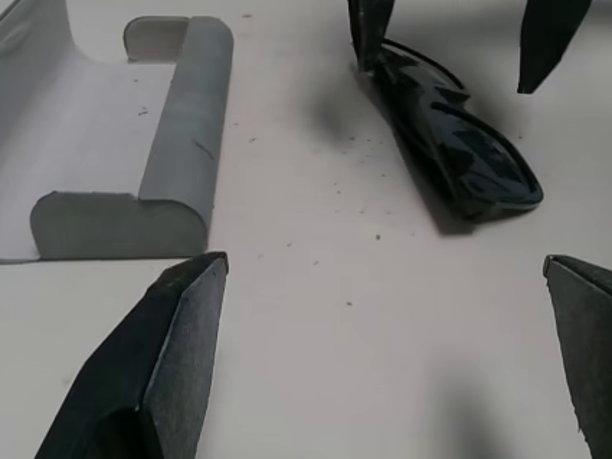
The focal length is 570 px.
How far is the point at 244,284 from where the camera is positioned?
0.611ft

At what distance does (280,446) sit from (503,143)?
15.2cm

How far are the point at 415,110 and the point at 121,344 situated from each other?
18.5 cm

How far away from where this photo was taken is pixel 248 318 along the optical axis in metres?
0.17

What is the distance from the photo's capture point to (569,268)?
109mm

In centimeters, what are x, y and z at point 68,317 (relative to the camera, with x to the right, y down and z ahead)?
(-7.2, 2.7, 17.7)

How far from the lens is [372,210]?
0.699 feet

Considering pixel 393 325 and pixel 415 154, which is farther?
pixel 415 154

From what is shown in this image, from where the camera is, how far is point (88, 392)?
0.08m

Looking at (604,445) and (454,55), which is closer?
(604,445)

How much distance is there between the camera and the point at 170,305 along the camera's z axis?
0.317 feet

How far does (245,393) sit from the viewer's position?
156mm

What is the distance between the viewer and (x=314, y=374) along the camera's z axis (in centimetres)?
16.0

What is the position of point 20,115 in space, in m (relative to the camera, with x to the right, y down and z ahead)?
(-0.118, -0.047, 0.237)

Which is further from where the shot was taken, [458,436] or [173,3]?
[173,3]

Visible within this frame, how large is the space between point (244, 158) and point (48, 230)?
0.08m

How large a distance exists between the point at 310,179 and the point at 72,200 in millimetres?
90

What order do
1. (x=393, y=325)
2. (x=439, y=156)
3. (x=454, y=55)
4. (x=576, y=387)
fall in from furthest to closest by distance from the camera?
(x=454, y=55)
(x=439, y=156)
(x=393, y=325)
(x=576, y=387)

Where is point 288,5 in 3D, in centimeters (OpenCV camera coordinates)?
(-1.1, -15.0, 37.2)

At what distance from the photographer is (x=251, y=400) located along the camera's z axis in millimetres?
154

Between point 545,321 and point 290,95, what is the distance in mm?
165

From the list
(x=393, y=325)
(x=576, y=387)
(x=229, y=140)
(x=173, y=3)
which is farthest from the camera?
(x=173, y=3)

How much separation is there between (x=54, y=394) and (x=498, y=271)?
141 mm
